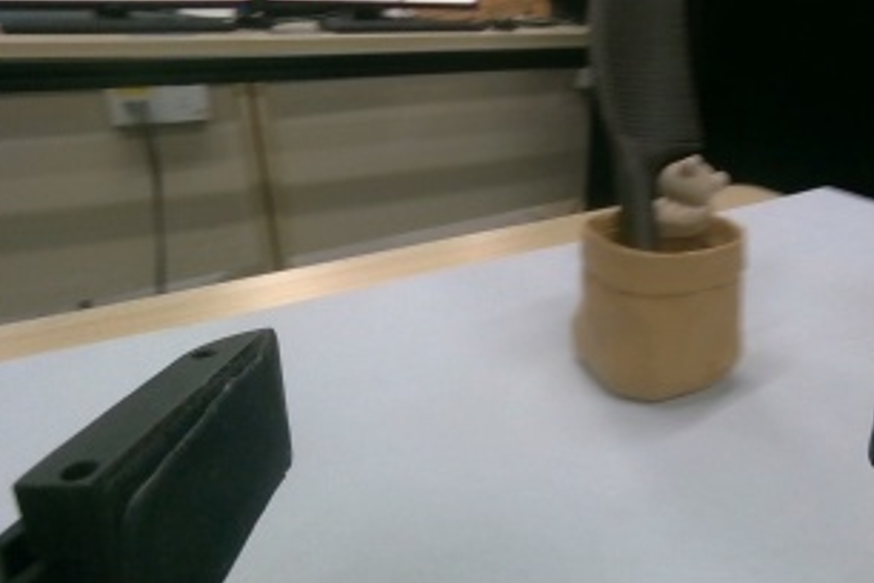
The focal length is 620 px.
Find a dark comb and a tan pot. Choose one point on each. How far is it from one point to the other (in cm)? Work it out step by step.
Dark comb: pixel (641, 87), depth ≈ 30.5 cm
Tan pot: pixel (661, 324), depth ≈ 27.7 cm
Offset across the image ≈ 11.7 cm
Depth offset = 30.5 − 27.7 = 2.8 cm
Total distance = √(offset across the image² + depth offset²) = √(11.7² + 2.8²) = 12.0 cm
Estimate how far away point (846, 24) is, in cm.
89.1
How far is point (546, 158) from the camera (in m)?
1.847
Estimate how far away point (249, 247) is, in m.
1.439
